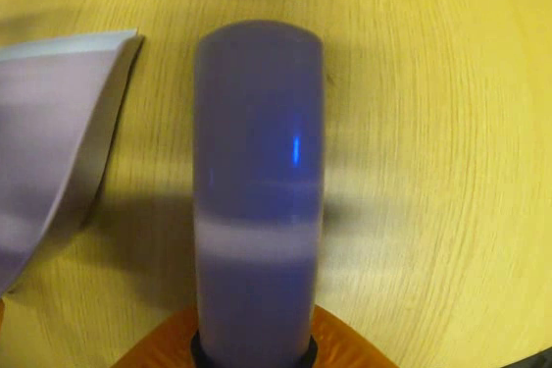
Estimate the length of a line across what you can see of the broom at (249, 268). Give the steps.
Actual size ≈ 3.4 cm
Endpoints: (196, 268), (317, 268)
Apparent size = 317 - 196 = 121 px
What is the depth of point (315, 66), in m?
0.08
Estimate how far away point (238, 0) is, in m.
0.12
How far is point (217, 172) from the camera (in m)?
0.08
